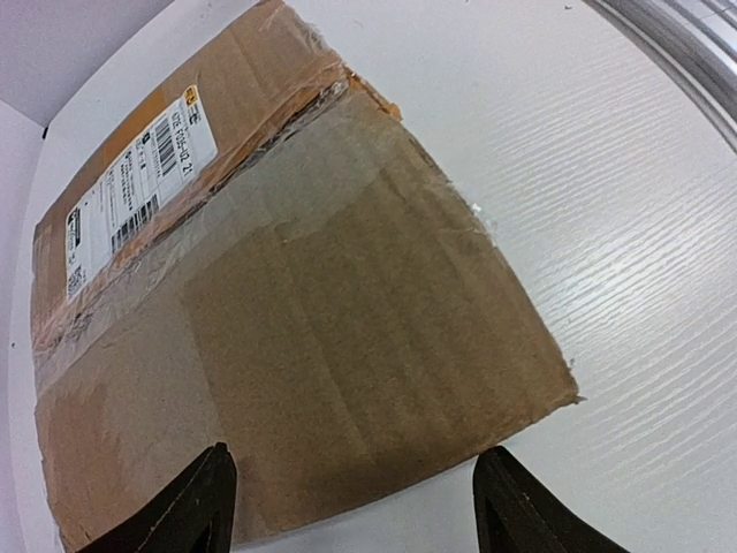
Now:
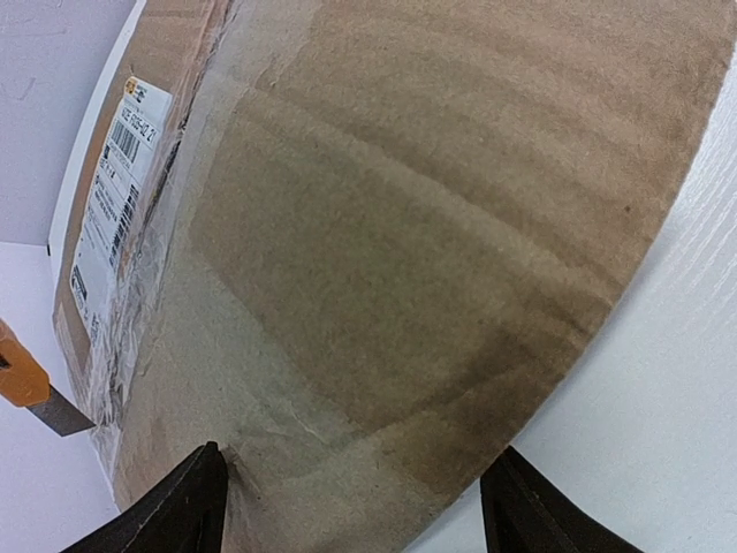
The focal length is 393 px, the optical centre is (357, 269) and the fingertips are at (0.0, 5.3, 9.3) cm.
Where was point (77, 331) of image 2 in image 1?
[57, 264]
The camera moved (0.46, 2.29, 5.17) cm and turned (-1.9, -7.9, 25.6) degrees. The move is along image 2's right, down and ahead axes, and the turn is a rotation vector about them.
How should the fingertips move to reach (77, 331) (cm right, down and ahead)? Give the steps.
In image 1: (57, 264)
Lens distortion: too large to triangulate
Estimated depth ≈ 17.6 cm
Right of the camera ≈ -15.3 cm
Down from the camera ≈ 3.4 cm
From the fingertips = (right, down, depth) - fingertips = (-15.3, 3.4, 17.6) - (0.0, 5.3, 9.3) = (-15.3, -1.9, 8.3) cm
Is that point where the fingertips would close? no
